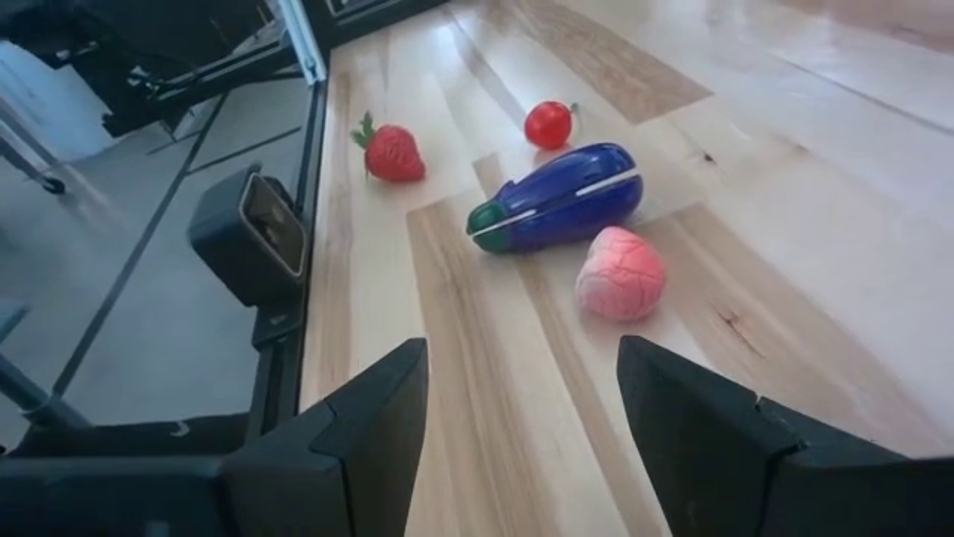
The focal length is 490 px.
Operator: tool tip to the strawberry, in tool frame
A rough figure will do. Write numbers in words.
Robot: left two inches, up one inch, forward seven inches
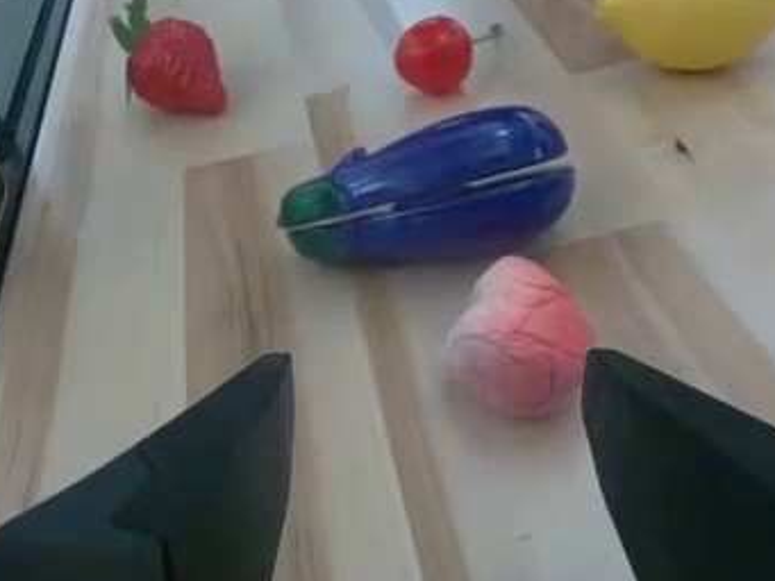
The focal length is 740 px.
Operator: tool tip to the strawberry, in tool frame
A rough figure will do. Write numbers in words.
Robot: left three inches, up one inch, forward six inches
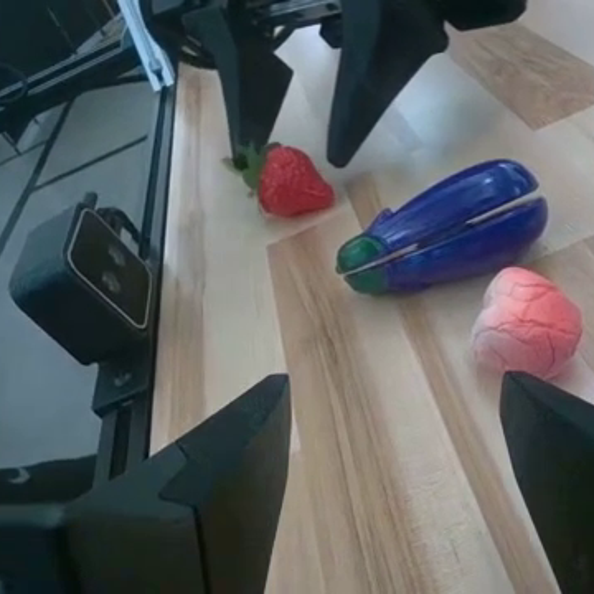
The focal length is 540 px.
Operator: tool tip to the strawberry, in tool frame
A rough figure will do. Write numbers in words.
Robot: left two inches, up one inch, forward six inches
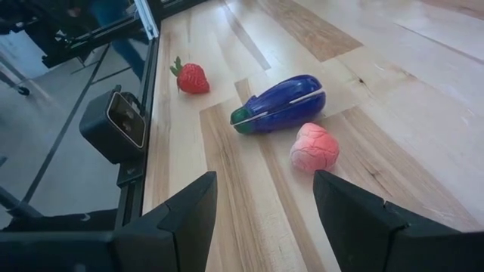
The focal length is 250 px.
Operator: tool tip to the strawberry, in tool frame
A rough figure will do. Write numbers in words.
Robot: left three inches, up one inch, forward seven inches
